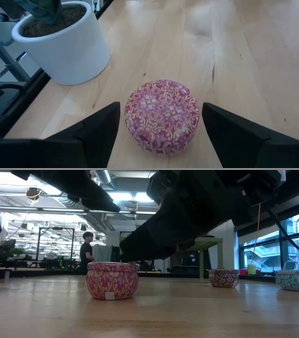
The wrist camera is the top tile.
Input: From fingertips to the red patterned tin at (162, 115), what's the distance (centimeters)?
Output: Approximately 0.4 centimeters
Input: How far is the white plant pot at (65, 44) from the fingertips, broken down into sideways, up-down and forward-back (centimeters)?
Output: 10.2 centimeters left / 3.7 centimeters up / 7.6 centimeters forward
